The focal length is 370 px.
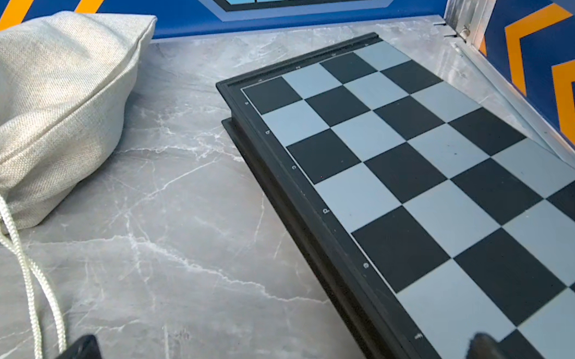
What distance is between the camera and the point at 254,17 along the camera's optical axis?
0.45 metres

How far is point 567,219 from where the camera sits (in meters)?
0.20

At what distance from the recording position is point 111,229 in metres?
0.25

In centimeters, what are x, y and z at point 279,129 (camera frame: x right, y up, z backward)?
(-0.5, 3.3, -25.0)

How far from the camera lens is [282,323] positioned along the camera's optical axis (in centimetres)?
20.6

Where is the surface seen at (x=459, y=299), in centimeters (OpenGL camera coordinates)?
(7.8, -5.0, -17.3)

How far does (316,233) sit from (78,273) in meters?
0.15

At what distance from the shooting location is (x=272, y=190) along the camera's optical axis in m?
0.26

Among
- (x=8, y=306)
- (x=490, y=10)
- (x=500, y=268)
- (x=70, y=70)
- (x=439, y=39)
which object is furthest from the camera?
(x=490, y=10)

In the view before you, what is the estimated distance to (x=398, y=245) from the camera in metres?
0.19

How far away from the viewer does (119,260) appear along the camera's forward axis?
0.759 ft

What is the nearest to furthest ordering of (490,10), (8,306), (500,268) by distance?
(500,268) < (8,306) < (490,10)

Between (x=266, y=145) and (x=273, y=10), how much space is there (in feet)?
0.90

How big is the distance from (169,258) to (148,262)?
0.01 m

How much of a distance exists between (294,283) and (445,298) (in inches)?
3.26

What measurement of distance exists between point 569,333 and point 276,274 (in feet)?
0.46

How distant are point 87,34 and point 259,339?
25.2 cm

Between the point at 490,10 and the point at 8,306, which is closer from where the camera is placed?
the point at 8,306

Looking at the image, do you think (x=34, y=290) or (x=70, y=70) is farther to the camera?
(x=70, y=70)

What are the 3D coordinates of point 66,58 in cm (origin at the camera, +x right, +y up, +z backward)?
(-16.3, 8.4, -26.1)

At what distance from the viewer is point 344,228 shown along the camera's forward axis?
7.81 inches

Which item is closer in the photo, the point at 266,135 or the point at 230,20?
the point at 266,135

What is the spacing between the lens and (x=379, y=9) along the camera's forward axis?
0.47 metres
